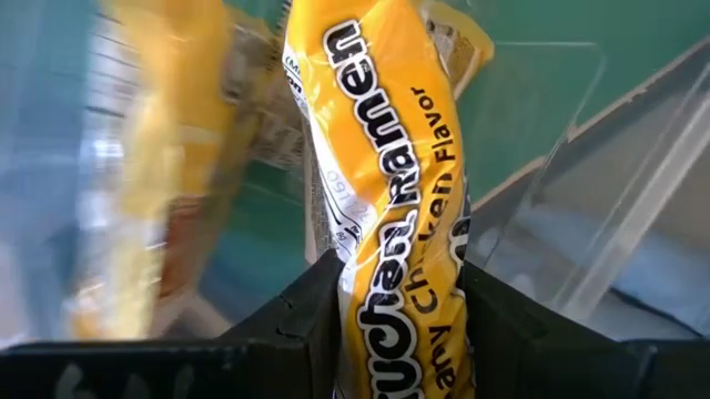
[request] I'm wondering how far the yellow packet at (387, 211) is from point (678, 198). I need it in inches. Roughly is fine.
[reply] approx. 14 inches
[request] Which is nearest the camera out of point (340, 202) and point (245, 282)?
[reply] point (340, 202)
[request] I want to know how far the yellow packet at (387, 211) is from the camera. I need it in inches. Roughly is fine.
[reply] approx. 3 inches
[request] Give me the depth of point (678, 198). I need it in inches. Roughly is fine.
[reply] approx. 12 inches
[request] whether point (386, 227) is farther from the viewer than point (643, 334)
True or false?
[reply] false
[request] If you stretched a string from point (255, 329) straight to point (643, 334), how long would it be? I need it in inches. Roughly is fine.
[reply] approx. 13 inches
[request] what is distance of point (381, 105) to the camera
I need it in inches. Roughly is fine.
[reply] approx. 3 inches
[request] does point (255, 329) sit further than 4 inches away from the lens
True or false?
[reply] false
